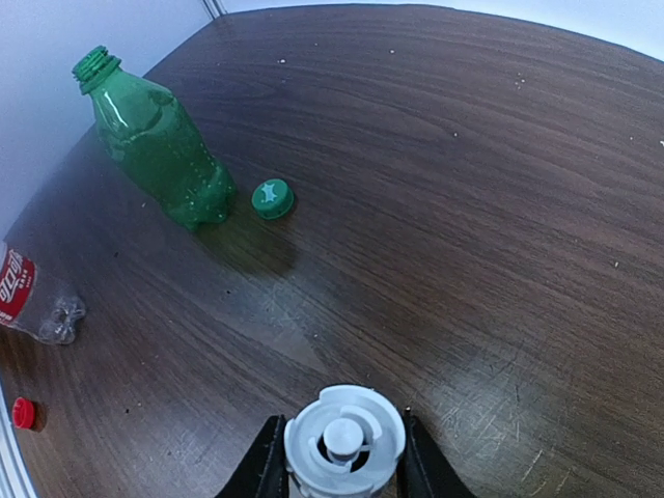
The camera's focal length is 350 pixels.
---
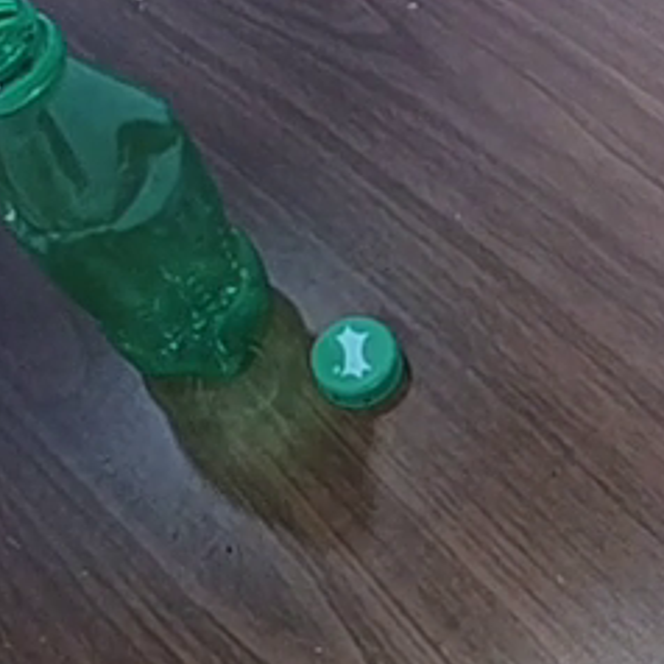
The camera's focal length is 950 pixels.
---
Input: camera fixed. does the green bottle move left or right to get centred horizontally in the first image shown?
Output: right
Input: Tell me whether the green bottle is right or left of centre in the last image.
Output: left
